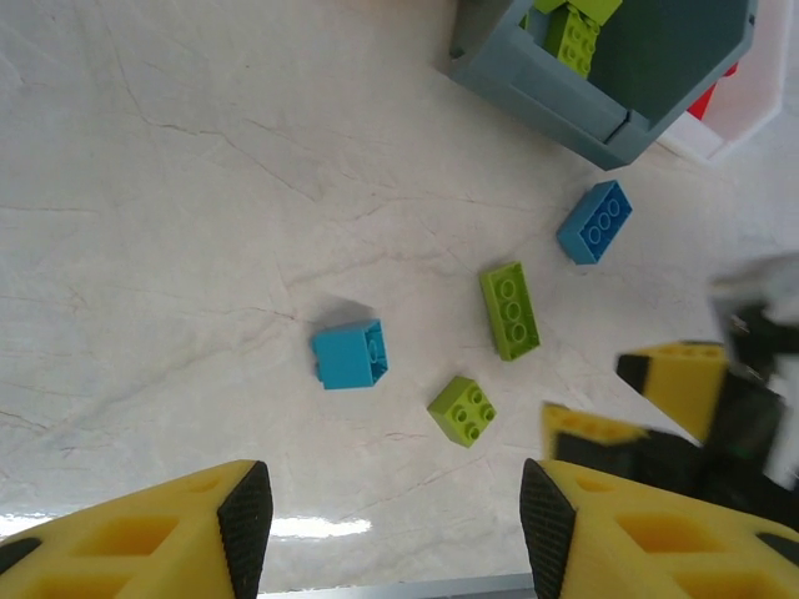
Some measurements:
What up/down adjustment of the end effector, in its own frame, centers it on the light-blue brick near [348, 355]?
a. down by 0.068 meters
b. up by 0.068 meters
a.
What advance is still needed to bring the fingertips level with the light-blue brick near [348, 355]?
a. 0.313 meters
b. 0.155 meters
b.
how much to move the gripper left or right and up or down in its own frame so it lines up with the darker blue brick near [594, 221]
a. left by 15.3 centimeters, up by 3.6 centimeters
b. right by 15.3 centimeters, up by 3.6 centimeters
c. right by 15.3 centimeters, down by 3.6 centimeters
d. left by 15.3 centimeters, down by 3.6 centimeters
c.
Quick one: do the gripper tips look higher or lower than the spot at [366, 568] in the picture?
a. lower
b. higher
b.
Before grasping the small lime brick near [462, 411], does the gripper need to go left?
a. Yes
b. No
b.
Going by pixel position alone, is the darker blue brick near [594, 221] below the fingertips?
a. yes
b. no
b.
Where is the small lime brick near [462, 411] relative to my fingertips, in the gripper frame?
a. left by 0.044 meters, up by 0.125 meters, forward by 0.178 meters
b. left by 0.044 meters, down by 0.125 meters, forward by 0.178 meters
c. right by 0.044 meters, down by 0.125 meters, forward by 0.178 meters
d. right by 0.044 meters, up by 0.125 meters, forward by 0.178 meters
c.
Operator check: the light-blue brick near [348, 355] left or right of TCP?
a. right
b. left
b.
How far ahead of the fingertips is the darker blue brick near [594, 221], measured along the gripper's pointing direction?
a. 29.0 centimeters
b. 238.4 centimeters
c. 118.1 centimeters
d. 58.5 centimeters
a.
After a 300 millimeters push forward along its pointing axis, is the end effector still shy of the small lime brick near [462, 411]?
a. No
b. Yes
a.
